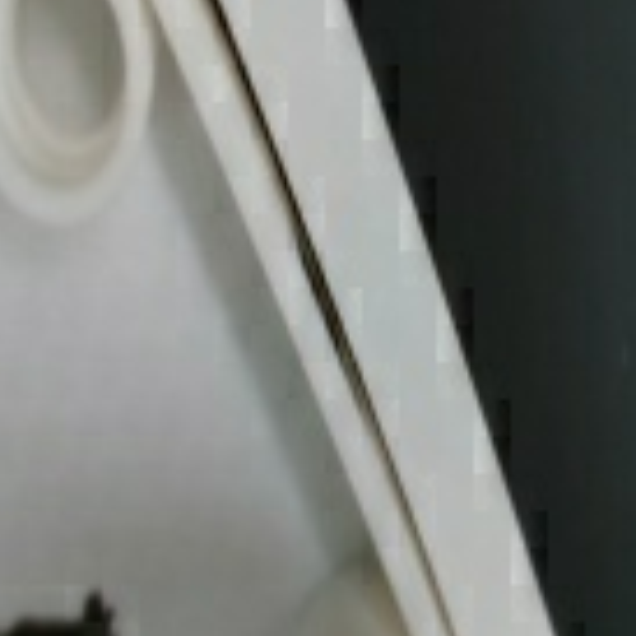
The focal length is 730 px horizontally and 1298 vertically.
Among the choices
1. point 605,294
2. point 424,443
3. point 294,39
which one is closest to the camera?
point 294,39

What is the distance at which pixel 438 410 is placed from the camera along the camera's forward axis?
0.17m

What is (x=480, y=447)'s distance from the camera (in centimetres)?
16.9

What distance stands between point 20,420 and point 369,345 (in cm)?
8.3

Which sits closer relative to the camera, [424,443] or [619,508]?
[424,443]

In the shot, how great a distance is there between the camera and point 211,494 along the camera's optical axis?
0.19m

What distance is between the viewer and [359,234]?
6.06 inches

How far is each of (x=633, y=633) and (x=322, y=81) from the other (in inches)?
5.76

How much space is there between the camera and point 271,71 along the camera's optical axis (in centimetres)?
14.5

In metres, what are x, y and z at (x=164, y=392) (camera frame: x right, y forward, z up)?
(-0.037, 0.181, -0.010)

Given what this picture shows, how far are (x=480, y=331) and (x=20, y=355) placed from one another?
4.44 inches

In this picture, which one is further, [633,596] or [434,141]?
[633,596]

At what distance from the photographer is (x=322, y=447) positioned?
19.0 centimetres

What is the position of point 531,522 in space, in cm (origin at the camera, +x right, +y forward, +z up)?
(6.1, 20.8, -3.3)

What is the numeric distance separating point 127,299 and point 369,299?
5.8cm

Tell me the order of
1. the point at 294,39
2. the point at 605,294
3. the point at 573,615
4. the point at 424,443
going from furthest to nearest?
1. the point at 573,615
2. the point at 605,294
3. the point at 424,443
4. the point at 294,39

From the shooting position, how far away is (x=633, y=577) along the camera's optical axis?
0.22 m

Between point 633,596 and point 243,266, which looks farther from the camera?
point 633,596

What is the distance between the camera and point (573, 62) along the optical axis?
0.18m

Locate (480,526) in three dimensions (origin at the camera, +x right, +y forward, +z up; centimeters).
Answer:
(3.9, 17.3, -2.8)

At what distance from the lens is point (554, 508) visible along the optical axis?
0.682ft

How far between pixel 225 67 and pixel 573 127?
0.09 metres
